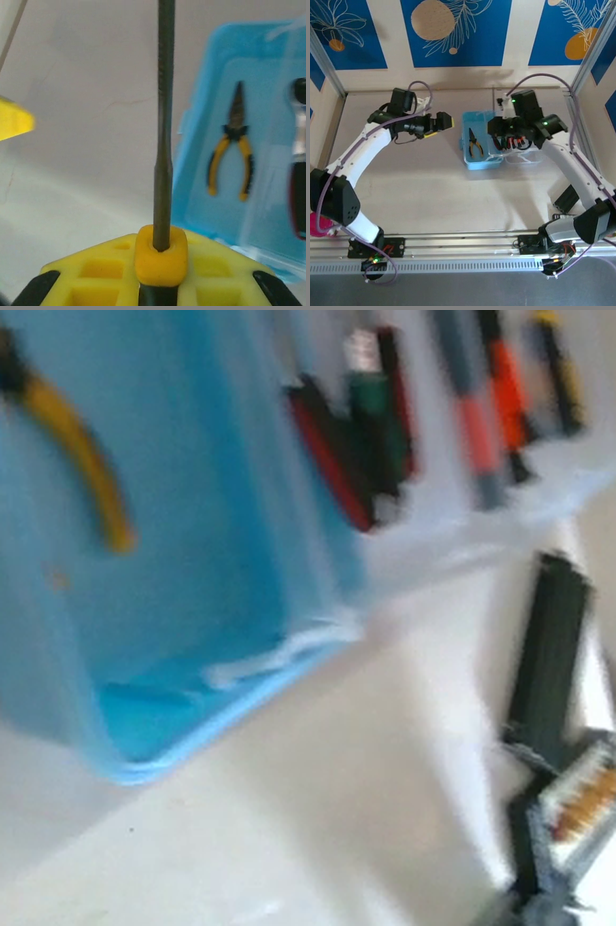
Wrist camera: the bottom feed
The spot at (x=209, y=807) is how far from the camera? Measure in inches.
15 inches
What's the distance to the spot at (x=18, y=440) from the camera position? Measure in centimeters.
31 centimeters
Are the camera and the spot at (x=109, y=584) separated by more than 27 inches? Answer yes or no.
no
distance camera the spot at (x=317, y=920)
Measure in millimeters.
446 millimeters
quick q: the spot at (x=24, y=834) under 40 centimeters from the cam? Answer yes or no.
yes
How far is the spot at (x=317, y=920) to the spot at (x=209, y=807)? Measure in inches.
4 inches
